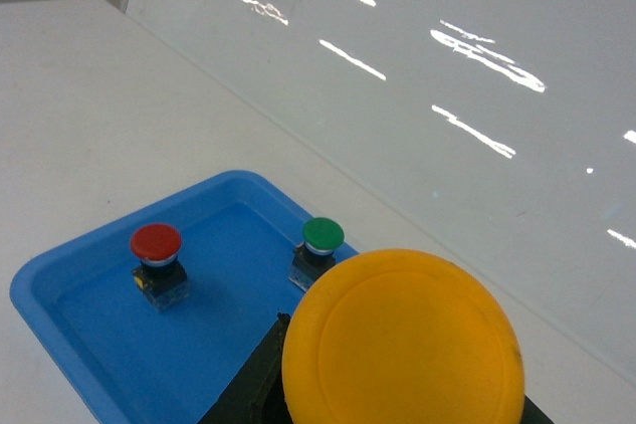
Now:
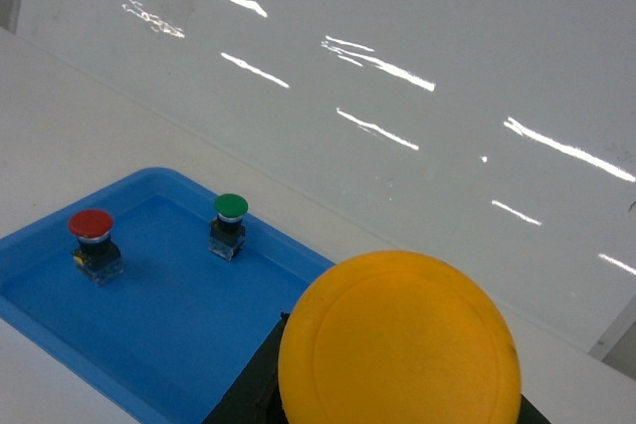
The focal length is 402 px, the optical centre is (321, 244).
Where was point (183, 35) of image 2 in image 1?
[287, 20]
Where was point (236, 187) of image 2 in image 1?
[329, 202]
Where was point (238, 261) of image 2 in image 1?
hidden
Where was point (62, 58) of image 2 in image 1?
[164, 40]
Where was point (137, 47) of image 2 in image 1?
[238, 31]
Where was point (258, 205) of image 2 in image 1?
[355, 228]
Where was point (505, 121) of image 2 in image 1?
out of view
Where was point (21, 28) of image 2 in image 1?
[131, 8]
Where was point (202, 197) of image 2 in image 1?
[288, 212]
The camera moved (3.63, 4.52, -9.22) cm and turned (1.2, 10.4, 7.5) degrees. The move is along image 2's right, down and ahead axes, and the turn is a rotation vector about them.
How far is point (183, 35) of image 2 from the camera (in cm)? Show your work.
Match in image 1: (287, 20)
Lens distortion: small
Corrected for the turn = (287, 20) rotated by (-1.2, -10.4, -7.5) degrees = (183, 34)
Shift in y = 34 - 35 = -1 px, too small to triangulate
Depth ≈ 65.3 cm
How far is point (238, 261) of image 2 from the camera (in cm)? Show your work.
Match in image 1: hidden, so can't triangulate
Depth ≈ 48.7 cm
